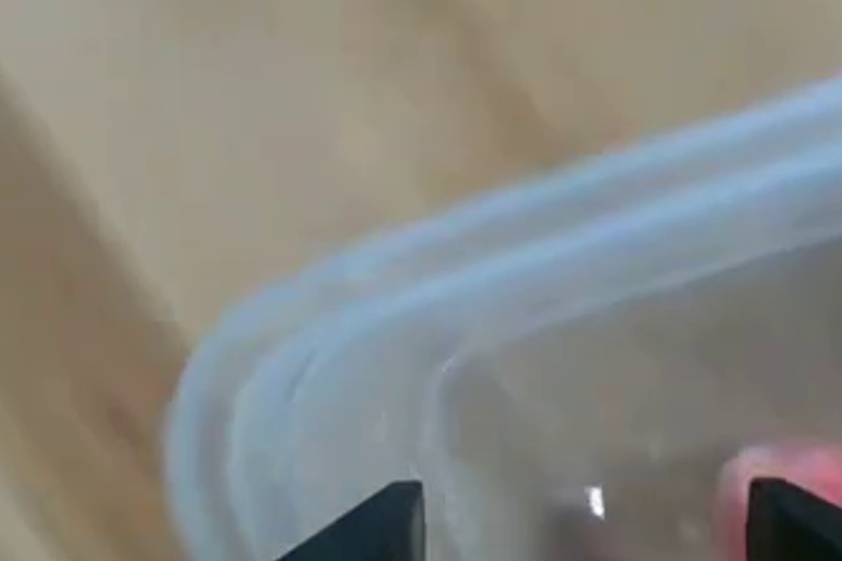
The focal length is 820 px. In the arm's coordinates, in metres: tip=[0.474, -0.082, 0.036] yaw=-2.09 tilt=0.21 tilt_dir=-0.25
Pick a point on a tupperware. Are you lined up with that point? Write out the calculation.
Tupperware: pixel (663, 309)
Where the gripper would land: (583, 454)
Offset right in the picture ≈ 0.013 m
Offset up in the picture ≈ 0.026 m
Picture right, in the arm's axes = (cos(yaw), sin(yaw)) = (cos(-2.09), sin(-2.09)) = (-0.496, -0.868)
Picture up, in the arm's axes = (-sin(yaw), cos(yaw)) = (0.868, -0.496)
Move = offset right × picture right + offset up × picture up = 0.013 × (-0.496, -0.868) + 0.026 × (0.868, -0.496) = (0.016, -0.024) m
New position = tip + move = (0.474, -0.082) + (0.016, -0.024) = (0.490, -0.106) m
Length of the move = √(0.016² + (-0.024)²) = 0.029 m
Lined up (within 0.02 m)? 0.029 ≥ 0.02, so no
